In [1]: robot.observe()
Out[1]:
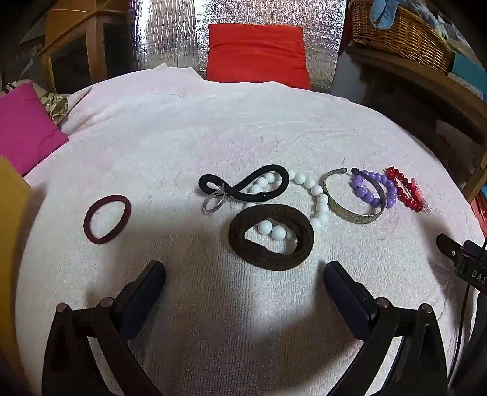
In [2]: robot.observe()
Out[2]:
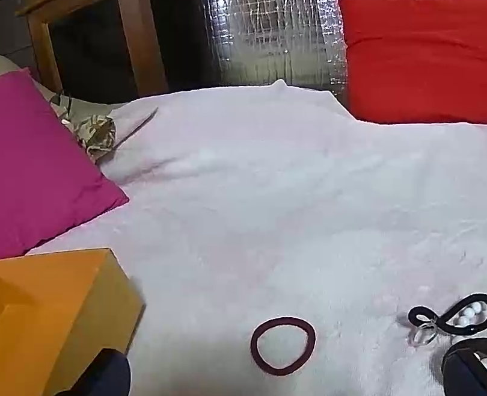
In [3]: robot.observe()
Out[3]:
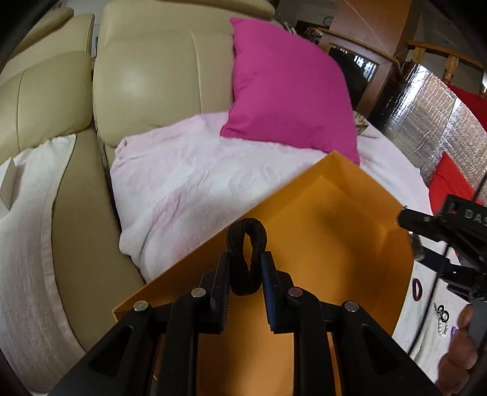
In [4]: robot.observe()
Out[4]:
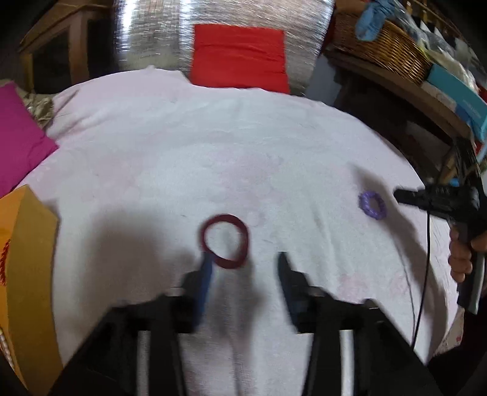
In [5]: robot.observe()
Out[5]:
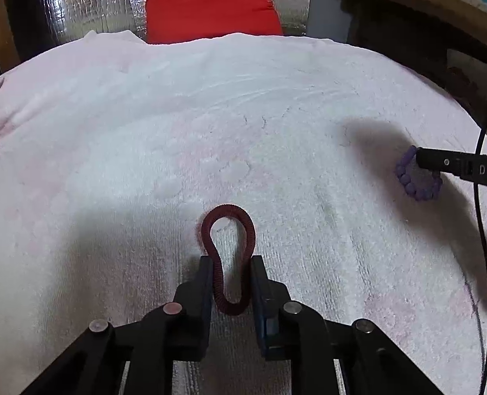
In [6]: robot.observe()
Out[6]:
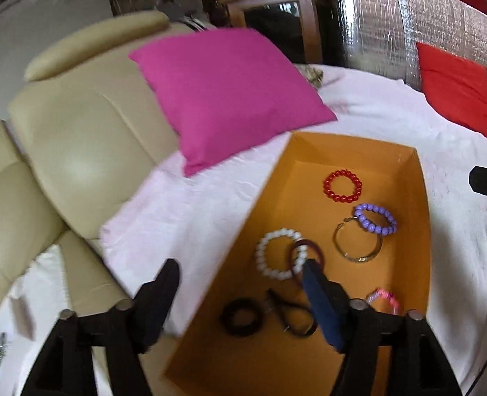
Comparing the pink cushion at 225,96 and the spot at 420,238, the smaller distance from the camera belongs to the spot at 420,238.
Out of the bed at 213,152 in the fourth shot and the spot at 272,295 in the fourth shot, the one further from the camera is the bed at 213,152 in the fourth shot.
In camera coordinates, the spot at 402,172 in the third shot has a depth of 18.1 inches.
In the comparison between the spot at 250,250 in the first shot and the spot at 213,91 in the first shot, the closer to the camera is the spot at 250,250 in the first shot.
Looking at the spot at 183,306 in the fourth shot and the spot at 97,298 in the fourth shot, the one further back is the spot at 97,298 in the fourth shot.
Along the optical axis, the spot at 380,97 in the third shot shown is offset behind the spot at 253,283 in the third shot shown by 19.4 inches.
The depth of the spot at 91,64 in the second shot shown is 36.3 inches.
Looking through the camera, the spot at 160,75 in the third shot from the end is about 14.8 inches away.
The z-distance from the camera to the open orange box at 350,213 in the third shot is 10.6 inches.
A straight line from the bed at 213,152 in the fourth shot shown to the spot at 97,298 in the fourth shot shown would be 8.4 inches long.
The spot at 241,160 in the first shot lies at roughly 6.7 inches from the camera.
